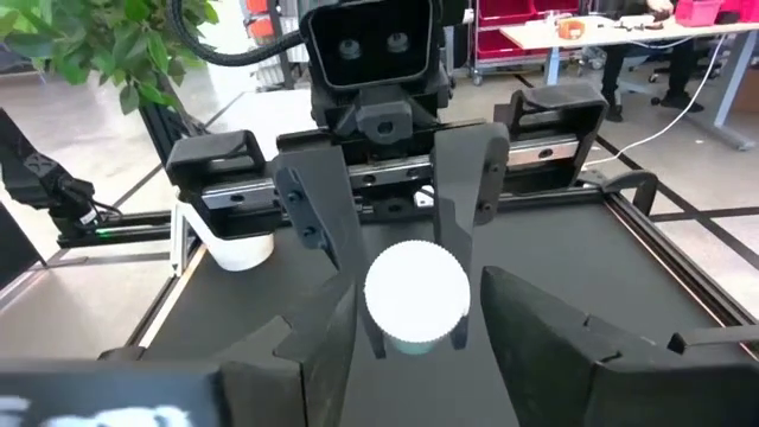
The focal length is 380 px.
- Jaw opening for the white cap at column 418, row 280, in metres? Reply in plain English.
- The width of the white cap at column 418, row 280 is 0.027m.
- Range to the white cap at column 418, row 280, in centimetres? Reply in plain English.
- The distance between the lens and the white cap at column 418, row 280 is 10.3cm.
